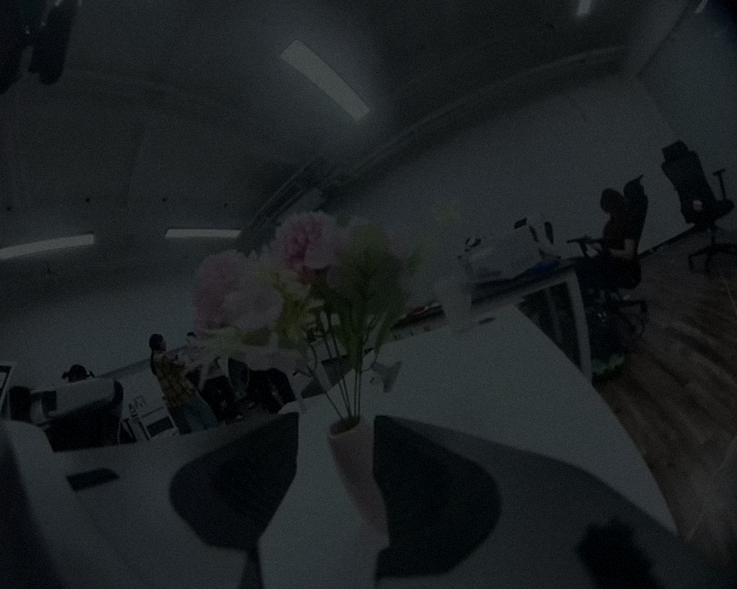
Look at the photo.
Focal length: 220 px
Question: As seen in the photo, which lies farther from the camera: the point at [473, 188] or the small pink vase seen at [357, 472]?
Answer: the point at [473, 188]

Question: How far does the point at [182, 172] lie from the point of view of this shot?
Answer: 2.01 m

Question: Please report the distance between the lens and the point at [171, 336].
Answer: 2.78 m

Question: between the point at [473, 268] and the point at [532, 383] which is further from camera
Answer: the point at [473, 268]

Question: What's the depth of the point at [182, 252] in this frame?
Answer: 3.13 m

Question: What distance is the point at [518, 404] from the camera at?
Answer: 0.26 m

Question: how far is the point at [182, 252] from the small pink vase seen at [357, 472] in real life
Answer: 4.64 m

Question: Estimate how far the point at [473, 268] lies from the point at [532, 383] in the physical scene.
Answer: 1.20 m

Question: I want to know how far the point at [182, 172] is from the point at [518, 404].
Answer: 3.59 m

